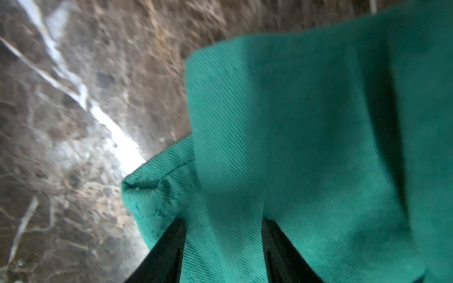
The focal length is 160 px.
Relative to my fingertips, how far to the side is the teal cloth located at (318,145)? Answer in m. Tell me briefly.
Best guess: 0.055 meters right.

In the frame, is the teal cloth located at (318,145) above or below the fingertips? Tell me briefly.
The teal cloth located at (318,145) appears above the fingertips in the frame.

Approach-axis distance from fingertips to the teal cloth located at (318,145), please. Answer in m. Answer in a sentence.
That'd be 0.018 meters.

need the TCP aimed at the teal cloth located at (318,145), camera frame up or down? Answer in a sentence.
Shift up, then it points at the teal cloth located at (318,145).

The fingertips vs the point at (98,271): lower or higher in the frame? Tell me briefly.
In the frame, the fingertips appear higher than the point at (98,271).

